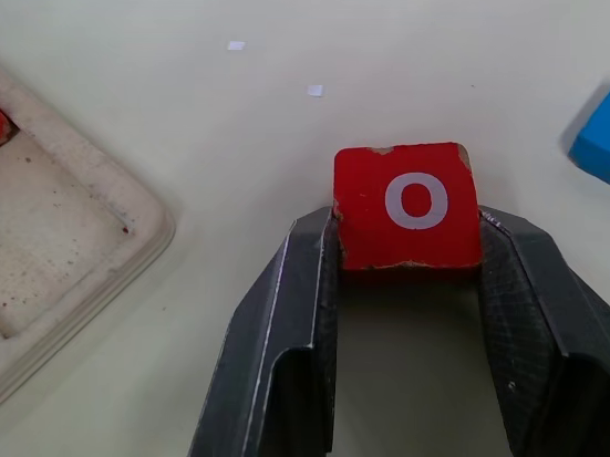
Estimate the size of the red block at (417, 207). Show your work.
True span ≈ 3.0 cm
Edges: (337, 212), (476, 204)
Span in the image = √((476 - 337)² + (212 - 204)²) = 139 px
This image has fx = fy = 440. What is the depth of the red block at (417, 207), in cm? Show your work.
Distance = focal length · true span / span in the image = 440 · 3.0 / 139 = 9.5 cm
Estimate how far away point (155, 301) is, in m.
0.101
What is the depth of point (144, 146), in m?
0.126
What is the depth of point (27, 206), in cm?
11.6
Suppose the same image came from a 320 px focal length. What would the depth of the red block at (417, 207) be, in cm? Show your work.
Distance = focal length · true span / span in the image = 320 · 3.0 / 139 = 6.9 cm
